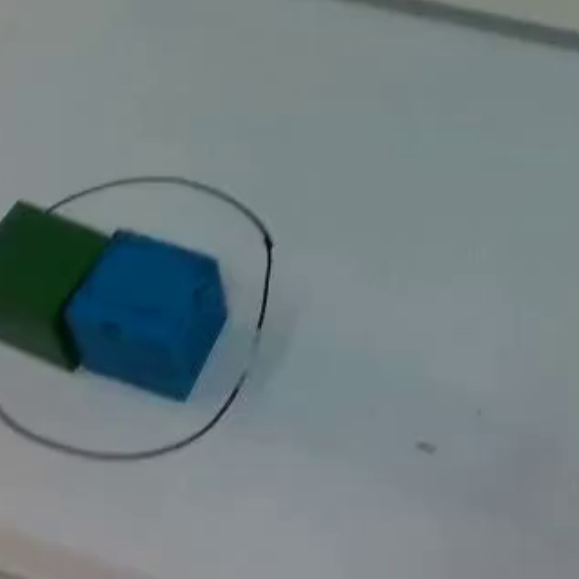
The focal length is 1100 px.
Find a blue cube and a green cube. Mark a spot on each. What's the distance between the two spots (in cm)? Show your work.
Blue cube: at (147, 311), depth ≈ 45.7 cm
Green cube: at (19, 280), depth ≈ 47.0 cm
Difference in the image plane ≈ 5.8 cm
Depth difference = 47.0 - 45.7 = 1.3 cm
Total distance = sqrt(difference in the image plane^2 + depth difference^2) = sqrt(5.8^2 + 1.3^2) = 5.9 cm
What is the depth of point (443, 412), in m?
0.479
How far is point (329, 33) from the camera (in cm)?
64.0
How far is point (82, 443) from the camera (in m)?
0.474
